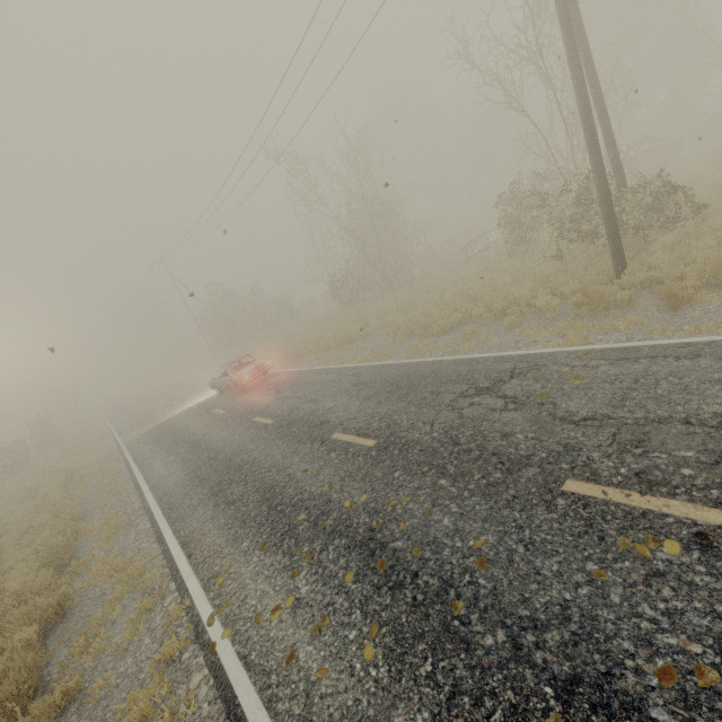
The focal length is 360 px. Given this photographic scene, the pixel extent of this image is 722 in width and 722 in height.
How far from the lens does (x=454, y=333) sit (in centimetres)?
1167

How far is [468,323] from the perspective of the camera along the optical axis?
11938mm

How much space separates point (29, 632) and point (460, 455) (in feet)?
25.4

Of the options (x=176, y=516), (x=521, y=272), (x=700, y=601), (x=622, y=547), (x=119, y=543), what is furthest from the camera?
(x=521, y=272)

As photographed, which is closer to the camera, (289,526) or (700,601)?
(700,601)

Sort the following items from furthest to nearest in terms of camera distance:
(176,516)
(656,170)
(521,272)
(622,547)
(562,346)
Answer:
(656,170) > (521,272) > (176,516) > (562,346) > (622,547)

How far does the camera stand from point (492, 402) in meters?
6.43

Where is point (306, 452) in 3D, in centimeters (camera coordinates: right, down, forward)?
(-121, 203, 796)

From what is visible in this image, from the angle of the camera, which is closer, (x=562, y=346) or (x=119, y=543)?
(x=562, y=346)

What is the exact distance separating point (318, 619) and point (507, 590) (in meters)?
2.12

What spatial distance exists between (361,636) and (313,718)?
732 mm

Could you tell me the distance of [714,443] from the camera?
3.76 m

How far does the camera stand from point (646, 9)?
84.6 ft

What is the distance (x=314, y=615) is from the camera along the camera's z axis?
4.16m

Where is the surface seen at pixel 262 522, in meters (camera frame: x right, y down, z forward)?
(-1.74, 2.85, 6.35)

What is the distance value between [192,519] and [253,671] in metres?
4.56

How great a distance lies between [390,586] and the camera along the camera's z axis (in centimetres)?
402

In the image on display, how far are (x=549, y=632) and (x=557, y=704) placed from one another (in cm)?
47

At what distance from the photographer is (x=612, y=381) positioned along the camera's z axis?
548 centimetres

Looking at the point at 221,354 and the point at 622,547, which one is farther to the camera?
the point at 221,354

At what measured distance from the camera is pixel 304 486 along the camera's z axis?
6.73 metres

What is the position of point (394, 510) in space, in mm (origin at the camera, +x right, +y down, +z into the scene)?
(465, 2088, 5043)

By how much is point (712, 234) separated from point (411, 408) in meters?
9.08
